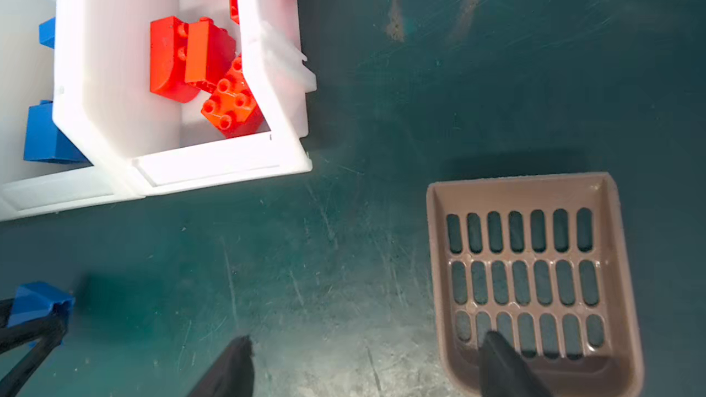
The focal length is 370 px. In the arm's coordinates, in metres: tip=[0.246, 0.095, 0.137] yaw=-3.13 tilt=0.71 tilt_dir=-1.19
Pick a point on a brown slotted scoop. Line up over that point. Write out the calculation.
Brown slotted scoop: pixel (526, 236)
Where the gripper would land: (418, 279)
Offset right in the picture ≈ 0.059 m
Offset up in the picture ≈ 0.023 m
Picture right, in the arm's axes = (cos(yaw), sin(yaw)) = (cos(-3.13), sin(-3.13)) = (-1.000, -0.012)
Picture up, in the arm's axes = (-sin(yaw), cos(yaw)) = (0.012, -1.000)
Move = offset right × picture right + offset up × picture up = 0.059 × (-1.000, -0.012) + 0.023 × (0.012, -1.000) = (-0.059, -0.024) m
Target = tip + move = (0.246, 0.095) + (-0.059, -0.024) = (0.187, 0.071) m
Distance to move = √((-0.059)² + (-0.024)²) = 0.064 m
Lined up to begin with (within 0.02 m)? 0.064 ≥ 0.02, so no
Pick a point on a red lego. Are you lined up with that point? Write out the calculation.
Red lego: pixel (232, 110)
Where the gripper would land: (418, 279)
Offset right in the picture ≈ -0.113 m
Offset up in the picture ≈ 0.097 m
Picture right, in the arm's axes = (cos(yaw), sin(yaw)) = (cos(-3.13), sin(-3.13)) = (-1.000, -0.012)
Picture up, in the arm's axes = (-sin(yaw), cos(yaw)) = (0.012, -1.000)
Move = offset right × picture right + offset up × picture up = -0.113 × (-1.000, -0.012) + 0.097 × (0.012, -1.000) = (0.114, -0.096) m
Target = tip + move = (0.246, 0.095) + (0.114, -0.096) = (0.360, -0.001) m
Distance to move = √(0.114² + (-0.096)²) = 0.149 m
Lined up (within 0.02 m)? 0.149 ≥ 0.02, so no
